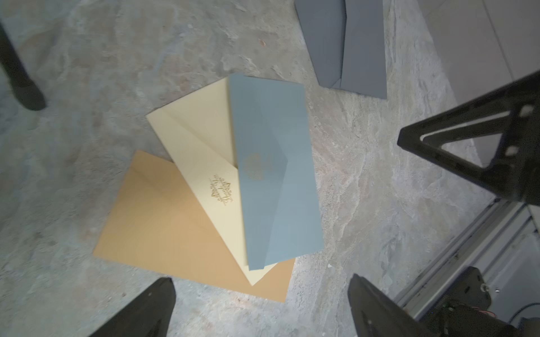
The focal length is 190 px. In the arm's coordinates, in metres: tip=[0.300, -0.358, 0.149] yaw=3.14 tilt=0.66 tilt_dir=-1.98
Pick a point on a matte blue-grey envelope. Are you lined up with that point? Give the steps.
Matte blue-grey envelope: pixel (274, 174)
Where the gripper would land if lowered straight down: (229, 238)
Gap right in the image ≈ 0.055 m
Gap up in the image ≈ 0.071 m
Image right, in the arm's axes = (cos(yaw), sin(yaw)) = (cos(3.14), sin(3.14)) = (-1.000, 0.002)
Image up, in the arm's axes = (-sin(yaw), cos(yaw)) = (-0.002, -1.000)
Move = gap right × image right + gap up × image up = 0.055 × (-1.000, 0.002) + 0.071 × (-0.002, -1.000) = (-0.055, -0.071) m
New position = tip + move = (0.300, -0.358) + (-0.055, -0.071) = (0.245, -0.429) m
Distance to move = √((-0.055)² + (-0.071)²) = 0.090 m
Lined up (within 0.02 m)? 0.090 ≥ 0.02, so no
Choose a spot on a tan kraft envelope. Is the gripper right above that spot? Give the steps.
Tan kraft envelope: pixel (163, 210)
Where the gripper would land if lowered straight down: (229, 238)
Gap right in the image ≈ -0.071 m
Gap up in the image ≈ 0.032 m
Image right, in the arm's axes = (cos(yaw), sin(yaw)) = (cos(3.14), sin(3.14)) = (-1.000, 0.002)
Image up, in the arm's axes = (-sin(yaw), cos(yaw)) = (-0.002, -1.000)
Move = gap right × image right + gap up × image up = -0.071 × (-1.000, 0.002) + 0.032 × (-0.002, -1.000) = (0.071, -0.032) m
New position = tip + move = (0.300, -0.358) + (0.071, -0.032) = (0.371, -0.390) m
Distance to move = √(0.071² + (-0.032)²) = 0.078 m
Lined up (within 0.02 m)? 0.078 ≥ 0.02, so no
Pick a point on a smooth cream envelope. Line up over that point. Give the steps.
Smooth cream envelope: pixel (199, 151)
Where the gripper would land if lowered straight down: (229, 238)
Gap right in the image ≈ -0.037 m
Gap up in the image ≈ 0.093 m
Image right, in the arm's axes = (cos(yaw), sin(yaw)) = (cos(3.14), sin(3.14)) = (-1.000, 0.002)
Image up, in the arm's axes = (-sin(yaw), cos(yaw)) = (-0.002, -1.000)
Move = gap right × image right + gap up × image up = -0.037 × (-1.000, 0.002) + 0.093 × (-0.002, -1.000) = (0.037, -0.093) m
New position = tip + move = (0.300, -0.358) + (0.037, -0.093) = (0.337, -0.451) m
Distance to move = √(0.037² + (-0.093)²) = 0.100 m
Lined up before moving (within 0.02 m)? 0.100 ≥ 0.02, so no
